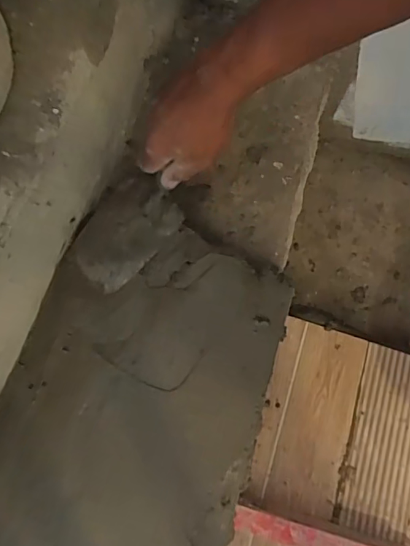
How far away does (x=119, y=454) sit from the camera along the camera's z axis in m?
0.513

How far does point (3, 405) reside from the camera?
534 millimetres

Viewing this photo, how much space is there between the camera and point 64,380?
1.749 feet

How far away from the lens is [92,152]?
0.525 meters

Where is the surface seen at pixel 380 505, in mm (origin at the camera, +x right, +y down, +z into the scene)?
(248, 318, 704)

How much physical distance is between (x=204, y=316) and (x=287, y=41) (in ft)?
1.006

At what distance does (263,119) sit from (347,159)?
319 mm

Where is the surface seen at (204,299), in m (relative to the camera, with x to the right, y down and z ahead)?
(0.001, 0.026, 0.535)

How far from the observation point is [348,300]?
79.9 cm

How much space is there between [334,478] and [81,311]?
44.0 centimetres

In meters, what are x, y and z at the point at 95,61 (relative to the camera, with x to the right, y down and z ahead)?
(-0.105, -0.202, 0.427)

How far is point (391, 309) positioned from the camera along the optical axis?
79.0cm

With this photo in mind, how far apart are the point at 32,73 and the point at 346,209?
1.976ft

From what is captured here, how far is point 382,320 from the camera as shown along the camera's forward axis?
784mm

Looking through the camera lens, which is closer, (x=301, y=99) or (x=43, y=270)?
(x=43, y=270)

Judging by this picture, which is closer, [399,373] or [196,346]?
[196,346]

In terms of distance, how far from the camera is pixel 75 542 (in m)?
0.500

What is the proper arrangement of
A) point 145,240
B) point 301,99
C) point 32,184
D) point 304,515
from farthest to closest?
point 304,515 → point 301,99 → point 145,240 → point 32,184

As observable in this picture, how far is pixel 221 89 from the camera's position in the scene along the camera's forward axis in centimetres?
37.6

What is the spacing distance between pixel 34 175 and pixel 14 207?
0.101 feet

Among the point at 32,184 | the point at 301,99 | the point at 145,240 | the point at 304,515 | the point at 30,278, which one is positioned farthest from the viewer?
the point at 304,515

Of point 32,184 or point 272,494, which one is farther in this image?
point 272,494
